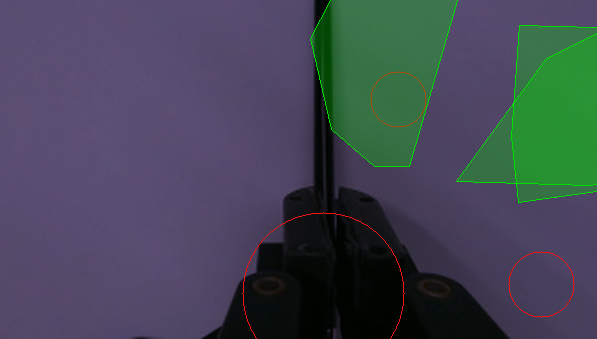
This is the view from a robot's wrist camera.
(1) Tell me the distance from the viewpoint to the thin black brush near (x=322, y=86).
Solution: About 5.0 inches.
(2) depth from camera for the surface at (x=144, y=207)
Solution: Around 4.8 inches.
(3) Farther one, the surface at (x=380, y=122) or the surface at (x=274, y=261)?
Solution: That's the surface at (x=380, y=122).
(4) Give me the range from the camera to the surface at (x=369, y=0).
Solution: Approximately 5.5 inches.
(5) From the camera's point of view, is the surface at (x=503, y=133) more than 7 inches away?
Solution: no
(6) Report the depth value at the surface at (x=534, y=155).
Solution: About 4.8 inches.
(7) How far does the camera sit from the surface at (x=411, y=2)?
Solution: That's 5.5 inches.
